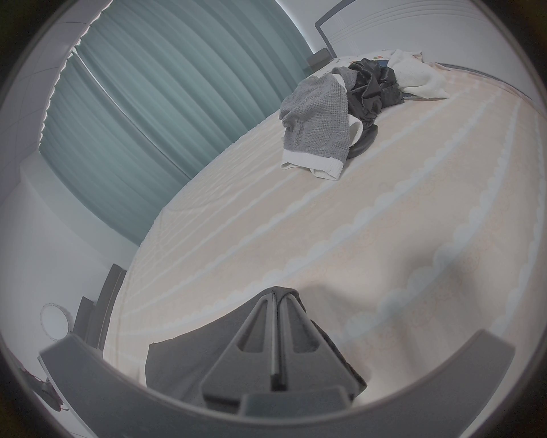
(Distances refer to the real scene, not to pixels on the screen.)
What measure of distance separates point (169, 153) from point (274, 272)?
1665 mm

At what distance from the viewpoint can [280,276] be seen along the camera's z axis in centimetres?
14.9

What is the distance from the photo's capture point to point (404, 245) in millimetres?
97

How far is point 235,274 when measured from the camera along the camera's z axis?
0.186m

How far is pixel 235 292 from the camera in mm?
168

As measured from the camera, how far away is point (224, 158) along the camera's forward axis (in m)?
0.771

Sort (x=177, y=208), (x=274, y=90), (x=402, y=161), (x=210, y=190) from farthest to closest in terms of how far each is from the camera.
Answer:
(x=274, y=90) > (x=177, y=208) > (x=210, y=190) > (x=402, y=161)

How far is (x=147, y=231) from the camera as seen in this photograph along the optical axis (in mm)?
1771

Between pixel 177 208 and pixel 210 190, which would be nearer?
pixel 210 190

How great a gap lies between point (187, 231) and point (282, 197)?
31.7cm

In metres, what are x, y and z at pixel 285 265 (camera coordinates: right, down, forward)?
(0.013, 0.049, 0.154)

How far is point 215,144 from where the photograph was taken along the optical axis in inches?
50.83

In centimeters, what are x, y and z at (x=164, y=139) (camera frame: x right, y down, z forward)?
(-105.9, -77.7, 113.0)

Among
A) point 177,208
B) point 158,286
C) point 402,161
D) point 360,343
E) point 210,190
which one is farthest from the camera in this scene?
point 177,208

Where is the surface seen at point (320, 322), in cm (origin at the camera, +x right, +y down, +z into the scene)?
(3.8, 8.2, 10.1)

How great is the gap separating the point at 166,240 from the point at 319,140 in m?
0.586

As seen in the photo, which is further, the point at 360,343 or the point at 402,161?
the point at 402,161

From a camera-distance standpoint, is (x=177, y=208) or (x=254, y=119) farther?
(x=254, y=119)

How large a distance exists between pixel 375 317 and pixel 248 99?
5.048ft

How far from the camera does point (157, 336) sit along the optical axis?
19.6 centimetres

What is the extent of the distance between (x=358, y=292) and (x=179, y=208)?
80.5 cm

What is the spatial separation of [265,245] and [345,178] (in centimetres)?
13.6

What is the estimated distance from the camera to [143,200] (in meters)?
1.465
